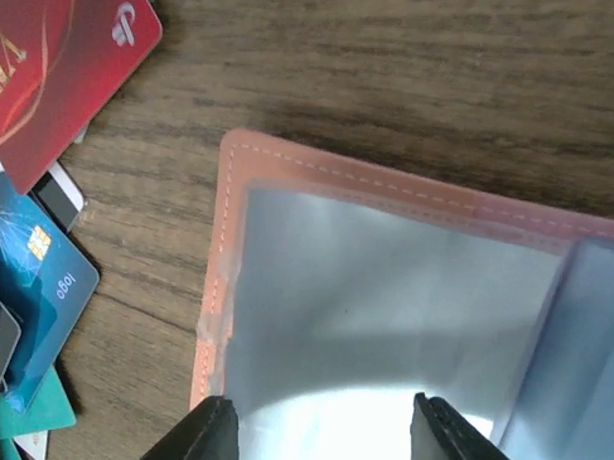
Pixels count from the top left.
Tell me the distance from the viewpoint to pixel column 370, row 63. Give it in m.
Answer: 0.106 meters.
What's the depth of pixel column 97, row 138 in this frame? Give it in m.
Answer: 0.150 meters.
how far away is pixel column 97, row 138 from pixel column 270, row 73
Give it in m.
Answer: 0.064 meters.
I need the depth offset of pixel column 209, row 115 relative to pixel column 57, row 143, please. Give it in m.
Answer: -0.025 meters.
